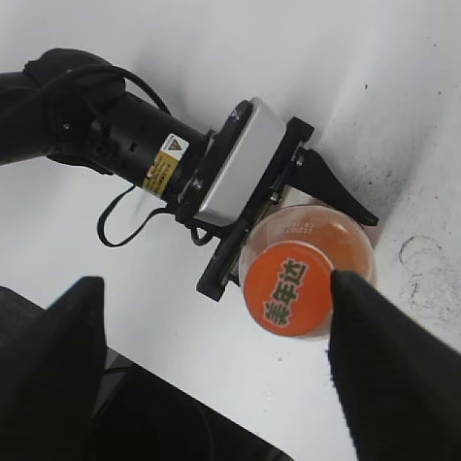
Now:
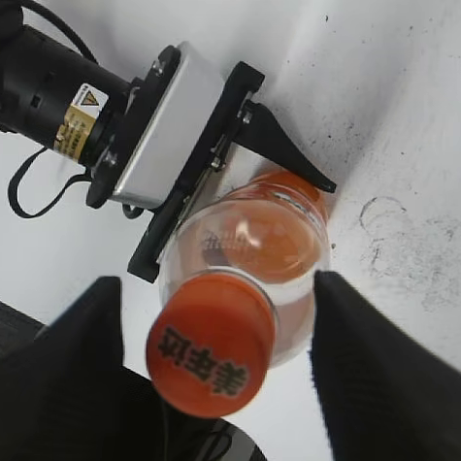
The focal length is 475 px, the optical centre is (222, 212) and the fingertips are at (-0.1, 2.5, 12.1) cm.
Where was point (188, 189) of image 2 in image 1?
[250, 218]
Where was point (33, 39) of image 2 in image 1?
[132, 101]
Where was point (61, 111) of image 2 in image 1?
[152, 154]
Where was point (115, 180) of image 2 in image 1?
[200, 200]
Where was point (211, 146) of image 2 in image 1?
[269, 184]
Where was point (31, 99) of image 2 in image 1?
[130, 145]
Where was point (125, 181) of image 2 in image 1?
[208, 200]
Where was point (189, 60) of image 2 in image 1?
[260, 110]
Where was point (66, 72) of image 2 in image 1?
[157, 125]
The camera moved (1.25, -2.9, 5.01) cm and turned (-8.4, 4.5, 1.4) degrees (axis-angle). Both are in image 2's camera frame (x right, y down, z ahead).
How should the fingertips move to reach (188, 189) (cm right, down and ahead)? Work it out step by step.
Same point in image 1: (250, 218)
Lens distortion: small
Corrected for the turn = (250, 218) rotated by (8.4, -4.5, -1.4) degrees = (212, 148)
Shift in y = 148 - 189 = -41 px
Pixels from centre = 148 - 212 = -64 px
Depth = (focal length * move down - pixels from centre * move ahead) / shift = (475 * (-2.9) - (-64) * 5.01) / (-41) = (-1377.5 - (-320.64)) / (-41) = -1056.86 / (-41) = 25.8 cm
Right of the camera = (x - centre x) * depth / focal length = (188 - 222) * 25.8 / 475 = -1.8 cm
Down from the camera = (y - centre y) * depth / focal length = (189 - 212) * 25.8 / 475 = -1.2 cm
Offset = (right, down, depth) - fingertips = (-1.8, -1.2, 25.8) - (-0.1, 2.5, 12.1) = (-1.7, -3.7, 13.7) cm
Between the fingers? no
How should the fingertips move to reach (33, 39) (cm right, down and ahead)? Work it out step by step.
Same point in image 1: (132, 101)
Lens distortion: small
Corrected for the turn = (132, 101) rotated by (8.4, -4.5, -1.4) degrees = (84, 24)
Shift in x = 84 - 33 = 51 px
Pixels from centre = 84 - 222 = -138 px
Depth = (focal length * move right - pixels from centre * move ahead) / shift = (475 * 1.25 - (-138) * 5.01) / 51 = (593.75 - (-691.38)) / 51 = 1285.13 / 51 = 25.2 cm
Right of the camera = (x - centre x) * depth / focal length = (33 - 222) * 25.2 / 475 = -10.0 cm
Down from the camera = (y - centre y) * depth / focal length = (39 - 212) * 25.2 / 475 = -9.2 cm
Offset = (right, down, depth) - fingertips = (-10.0, -9.2, 25.2) - (-0.1, 2.5, 12.1) = (-9.9, -11.7, 13.1) cm
Between the fingers? no
